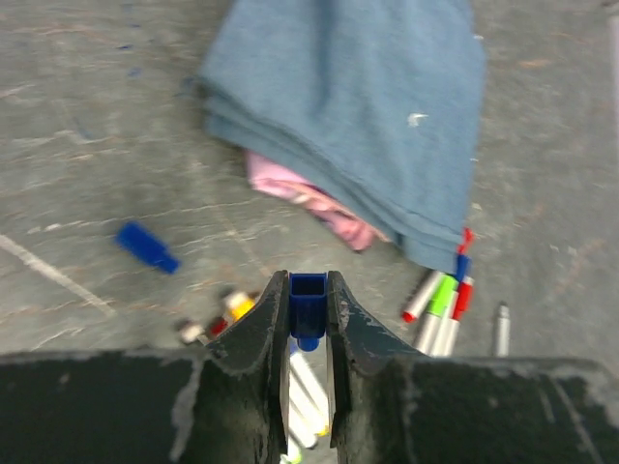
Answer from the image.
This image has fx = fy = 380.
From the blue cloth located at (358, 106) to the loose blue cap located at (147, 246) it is 5.6 inches.
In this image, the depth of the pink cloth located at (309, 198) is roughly 9.6 inches.
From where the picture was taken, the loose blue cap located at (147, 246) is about 7.4 inches away.
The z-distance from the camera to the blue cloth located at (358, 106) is 8.9 inches.
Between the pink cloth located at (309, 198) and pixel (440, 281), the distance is 5.7 inches.
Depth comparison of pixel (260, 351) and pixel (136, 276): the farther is pixel (136, 276).
